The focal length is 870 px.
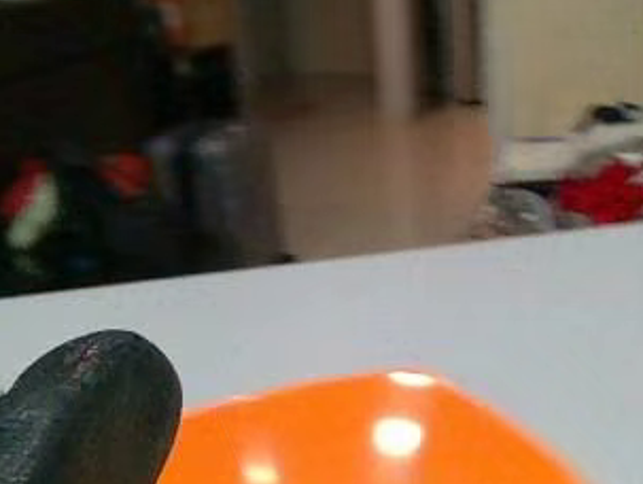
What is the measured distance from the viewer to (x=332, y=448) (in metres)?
0.334

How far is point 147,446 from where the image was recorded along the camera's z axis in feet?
0.304

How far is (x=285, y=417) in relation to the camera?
0.336 m

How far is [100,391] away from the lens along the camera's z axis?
81 mm

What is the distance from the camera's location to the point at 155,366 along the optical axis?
0.316ft

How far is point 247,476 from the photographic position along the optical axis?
328mm

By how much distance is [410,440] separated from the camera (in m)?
0.330

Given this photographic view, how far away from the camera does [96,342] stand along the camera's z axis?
0.292 ft

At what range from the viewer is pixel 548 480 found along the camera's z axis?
283 mm
